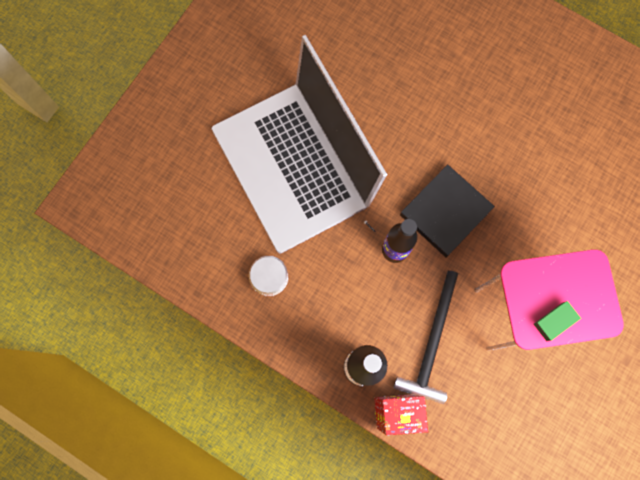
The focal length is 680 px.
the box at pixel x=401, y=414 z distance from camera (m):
1.3
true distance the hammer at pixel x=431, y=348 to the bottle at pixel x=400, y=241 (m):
0.3
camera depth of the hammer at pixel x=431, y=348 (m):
1.4
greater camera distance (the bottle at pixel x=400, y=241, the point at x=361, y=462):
point at x=361, y=462
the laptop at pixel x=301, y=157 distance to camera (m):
1.6
